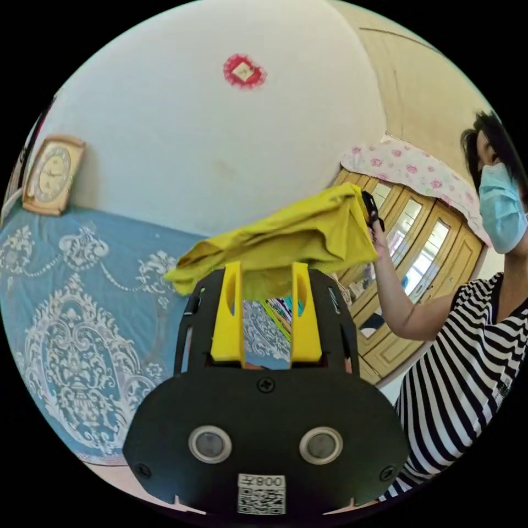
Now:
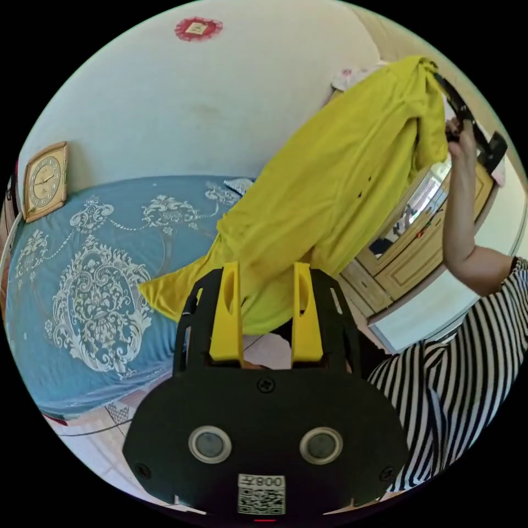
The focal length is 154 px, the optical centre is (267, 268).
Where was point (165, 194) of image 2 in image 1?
[166, 252]
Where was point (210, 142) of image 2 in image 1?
[222, 206]
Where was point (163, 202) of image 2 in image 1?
[162, 261]
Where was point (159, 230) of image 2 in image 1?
[153, 299]
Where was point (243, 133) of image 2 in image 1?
[255, 204]
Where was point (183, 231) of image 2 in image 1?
[180, 307]
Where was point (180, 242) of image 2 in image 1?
[176, 321]
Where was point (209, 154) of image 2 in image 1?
[218, 218]
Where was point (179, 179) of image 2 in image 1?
[183, 236]
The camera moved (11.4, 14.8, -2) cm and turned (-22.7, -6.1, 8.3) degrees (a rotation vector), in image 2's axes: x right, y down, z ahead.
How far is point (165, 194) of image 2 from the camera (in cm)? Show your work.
Same point in image 1: (166, 252)
Lens distortion: too large to triangulate
Estimated depth ≈ 81.2 cm
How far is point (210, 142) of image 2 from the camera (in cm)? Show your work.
Same point in image 1: (222, 206)
Lens distortion: too large to triangulate
Estimated depth ≈ 100.7 cm
